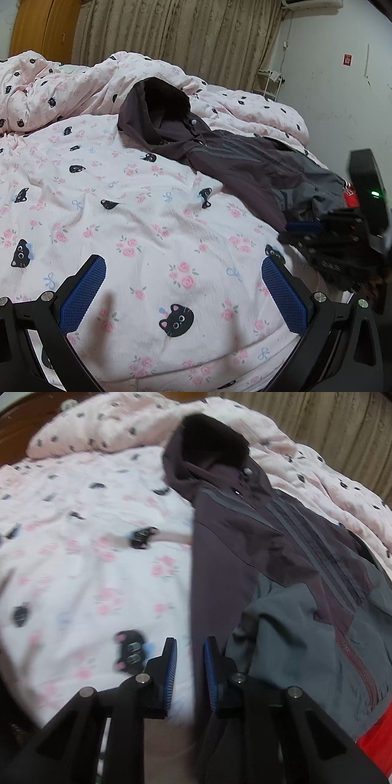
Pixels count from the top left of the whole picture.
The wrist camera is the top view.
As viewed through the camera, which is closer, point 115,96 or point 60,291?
point 60,291

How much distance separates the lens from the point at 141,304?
5.07 inches

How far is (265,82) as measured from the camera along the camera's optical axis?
1.84 meters

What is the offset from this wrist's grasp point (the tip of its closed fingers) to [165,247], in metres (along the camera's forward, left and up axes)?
(0.052, 0.020, -0.013)

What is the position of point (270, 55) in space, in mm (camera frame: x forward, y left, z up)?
(1728, -1006, 1813)

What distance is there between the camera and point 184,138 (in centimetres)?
39.2

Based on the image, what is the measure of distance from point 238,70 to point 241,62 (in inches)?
4.43

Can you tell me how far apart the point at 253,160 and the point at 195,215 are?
15.2 cm

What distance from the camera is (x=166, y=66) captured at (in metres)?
0.49

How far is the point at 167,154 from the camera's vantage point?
0.34m

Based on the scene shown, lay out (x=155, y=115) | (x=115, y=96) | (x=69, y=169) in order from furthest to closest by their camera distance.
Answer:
(x=115, y=96)
(x=155, y=115)
(x=69, y=169)

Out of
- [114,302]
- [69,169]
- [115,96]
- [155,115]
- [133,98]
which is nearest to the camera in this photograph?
[114,302]

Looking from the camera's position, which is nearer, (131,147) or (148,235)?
(148,235)

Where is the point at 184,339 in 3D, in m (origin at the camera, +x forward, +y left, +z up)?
(0.120, 0.007, -0.120)

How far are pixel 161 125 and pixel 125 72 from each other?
0.798ft

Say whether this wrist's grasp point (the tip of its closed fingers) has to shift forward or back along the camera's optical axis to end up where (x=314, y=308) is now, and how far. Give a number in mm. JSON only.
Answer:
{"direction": "back", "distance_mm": 70}

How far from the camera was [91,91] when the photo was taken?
42.6 cm

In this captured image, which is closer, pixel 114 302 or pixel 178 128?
pixel 114 302

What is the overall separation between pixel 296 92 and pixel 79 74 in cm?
202.5

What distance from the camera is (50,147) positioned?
1.038 ft

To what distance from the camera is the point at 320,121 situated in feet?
4.34

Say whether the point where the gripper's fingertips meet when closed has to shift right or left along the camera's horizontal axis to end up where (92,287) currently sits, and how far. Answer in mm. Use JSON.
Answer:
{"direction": "left", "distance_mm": 47}

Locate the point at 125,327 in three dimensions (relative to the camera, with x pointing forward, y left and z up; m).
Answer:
(0.111, 0.054, -0.105)

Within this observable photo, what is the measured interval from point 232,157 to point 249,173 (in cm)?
4.1

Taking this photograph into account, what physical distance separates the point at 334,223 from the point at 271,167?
16.1 centimetres

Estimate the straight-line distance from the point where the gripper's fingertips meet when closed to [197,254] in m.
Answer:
0.06

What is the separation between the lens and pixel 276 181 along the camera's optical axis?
289 mm
